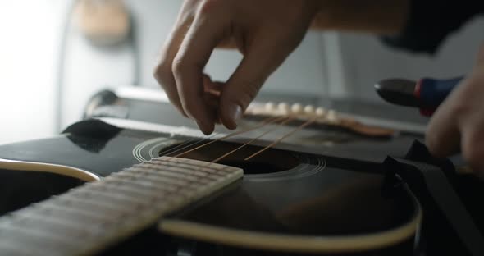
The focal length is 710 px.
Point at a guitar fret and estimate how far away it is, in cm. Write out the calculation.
Position in the image: (194, 165)
Edge pixels: (152, 160), (233, 167)
Span in pixels = √((233 - 152)² + (167 - 160)²) = 81 px
Actual span ≈ 5.2 cm
Distance from the camera = focal length · actual span / span in pixels = 710 · 5.2 / 81 = 45.6 cm
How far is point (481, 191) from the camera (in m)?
0.478
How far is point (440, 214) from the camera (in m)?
0.433
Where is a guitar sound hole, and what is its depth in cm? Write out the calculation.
Position in the image: (239, 156)
Edge pixels: (162, 149), (299, 162)
Span in pixels = √((299 - 162)² + (162 - 149)²) = 138 px
Actual span ≈ 9.9 cm
Distance from the camera = focal length · actual span / span in pixels = 710 · 9.9 / 138 = 50.9 cm
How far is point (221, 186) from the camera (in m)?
0.423
